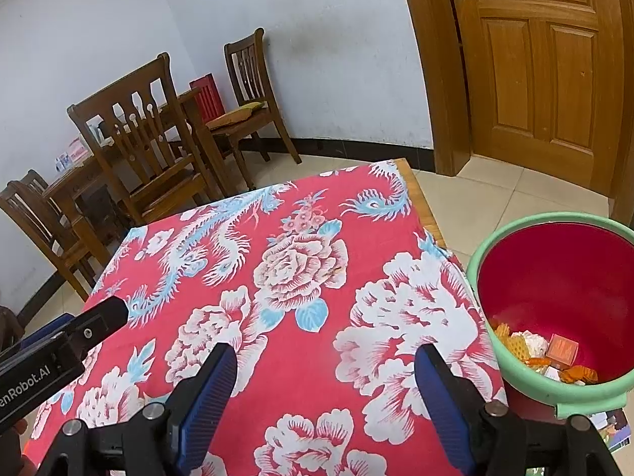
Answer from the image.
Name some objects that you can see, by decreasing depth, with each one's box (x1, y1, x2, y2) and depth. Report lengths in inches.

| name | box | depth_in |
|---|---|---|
| yellow seat cushion | [206, 102, 265, 130] | 64.0 |
| wooden chair | [206, 27, 302, 164] | 62.7 |
| wooden chair | [67, 53, 221, 225] | 41.8 |
| wooden dining table | [43, 90, 445, 268] | 36.3 |
| orange box | [546, 334, 579, 367] | 14.6 |

